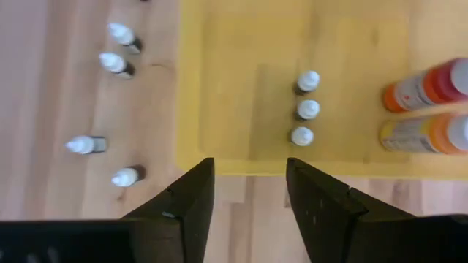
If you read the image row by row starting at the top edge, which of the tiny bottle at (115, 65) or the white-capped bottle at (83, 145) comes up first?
the tiny bottle
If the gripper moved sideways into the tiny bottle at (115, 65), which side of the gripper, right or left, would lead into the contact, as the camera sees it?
left
